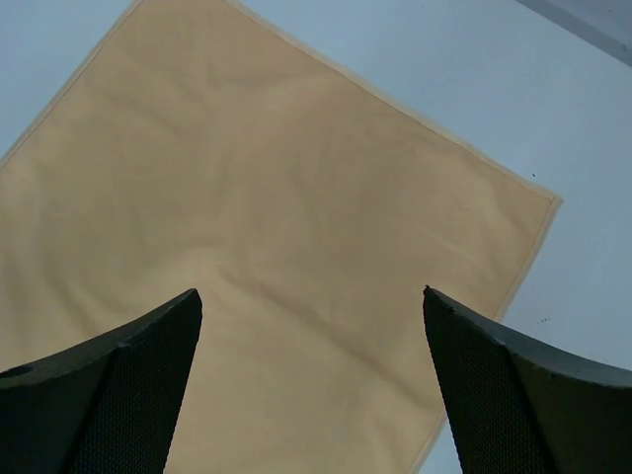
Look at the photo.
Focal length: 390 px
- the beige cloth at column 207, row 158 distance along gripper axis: 8.7 inches.
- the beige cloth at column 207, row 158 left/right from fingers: 3.9 inches to the left.
